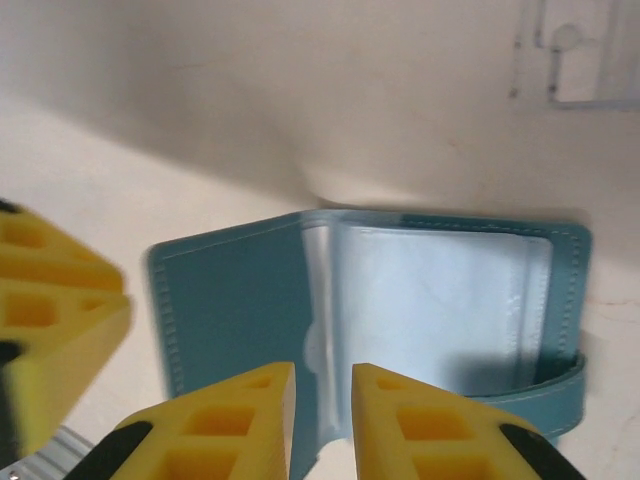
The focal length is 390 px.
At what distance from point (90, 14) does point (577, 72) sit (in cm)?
18.7

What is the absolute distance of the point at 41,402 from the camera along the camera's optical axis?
0.281 ft

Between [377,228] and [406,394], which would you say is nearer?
[406,394]

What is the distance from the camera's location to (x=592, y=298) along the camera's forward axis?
0.411 ft

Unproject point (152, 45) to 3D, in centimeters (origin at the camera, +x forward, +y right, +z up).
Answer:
(16.0, -6.8, 8.0)

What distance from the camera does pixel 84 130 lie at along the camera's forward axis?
0.187 metres

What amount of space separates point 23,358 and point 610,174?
0.156 m

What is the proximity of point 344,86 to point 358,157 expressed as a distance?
2.5 centimetres

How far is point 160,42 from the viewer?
0.158 meters

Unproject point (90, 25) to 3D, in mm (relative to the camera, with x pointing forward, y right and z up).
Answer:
(168, -99, 93)

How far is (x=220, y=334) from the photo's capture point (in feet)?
0.384

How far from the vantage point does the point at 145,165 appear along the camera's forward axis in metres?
0.179

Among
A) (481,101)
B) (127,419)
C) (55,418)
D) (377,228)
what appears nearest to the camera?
(127,419)

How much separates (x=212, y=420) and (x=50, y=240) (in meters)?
0.078

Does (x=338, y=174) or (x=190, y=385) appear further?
(x=338, y=174)

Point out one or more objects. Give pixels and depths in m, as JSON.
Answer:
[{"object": "card holder", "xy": [420, 310], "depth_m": 0.142}]

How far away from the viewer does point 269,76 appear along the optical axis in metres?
0.145

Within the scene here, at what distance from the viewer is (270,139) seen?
152mm
